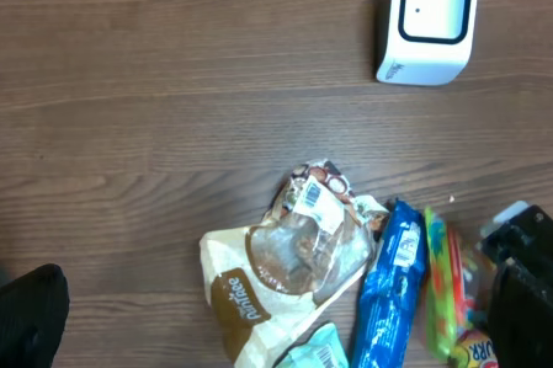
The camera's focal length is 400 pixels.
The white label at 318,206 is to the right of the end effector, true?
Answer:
yep
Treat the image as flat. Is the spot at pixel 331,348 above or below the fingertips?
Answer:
below
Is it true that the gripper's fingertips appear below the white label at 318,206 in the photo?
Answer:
yep
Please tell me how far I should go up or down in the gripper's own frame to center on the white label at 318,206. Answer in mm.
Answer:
157 mm down
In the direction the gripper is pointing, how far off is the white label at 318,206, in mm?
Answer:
265 mm
